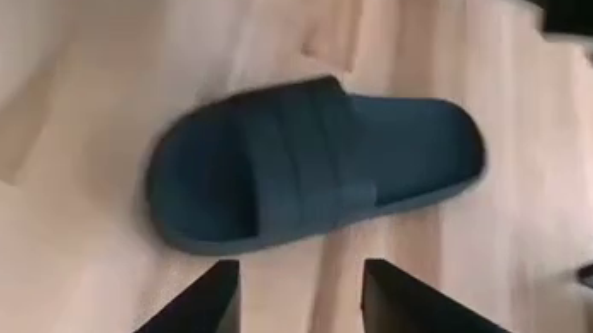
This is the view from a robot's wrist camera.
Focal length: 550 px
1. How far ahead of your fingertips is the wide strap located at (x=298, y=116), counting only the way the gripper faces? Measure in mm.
213
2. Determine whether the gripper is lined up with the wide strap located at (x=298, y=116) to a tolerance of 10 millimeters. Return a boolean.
False
